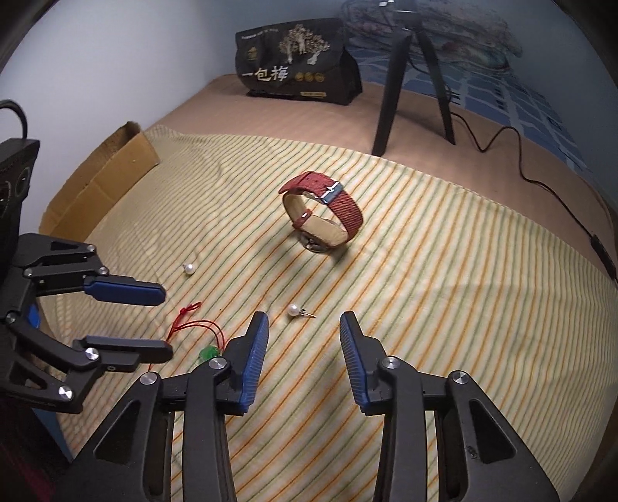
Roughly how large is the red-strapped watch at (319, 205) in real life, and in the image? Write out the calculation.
True size ≈ 5.6 cm
Edge pixels: (301, 174), (341, 244)
Size in pixels = √((341 - 301)² + (244 - 174)²) = 81 px
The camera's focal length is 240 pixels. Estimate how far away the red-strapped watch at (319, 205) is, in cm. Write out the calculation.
Distance = focal length · true size / size in pixels = 240 · 5.6 / 81 = 16.6 cm
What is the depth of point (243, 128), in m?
0.311
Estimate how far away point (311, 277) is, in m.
0.164
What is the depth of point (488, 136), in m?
0.238
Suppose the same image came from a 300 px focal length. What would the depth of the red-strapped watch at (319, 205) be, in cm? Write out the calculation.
Distance = focal length · true size / size in pixels = 300 · 5.6 / 81 = 20.7 cm
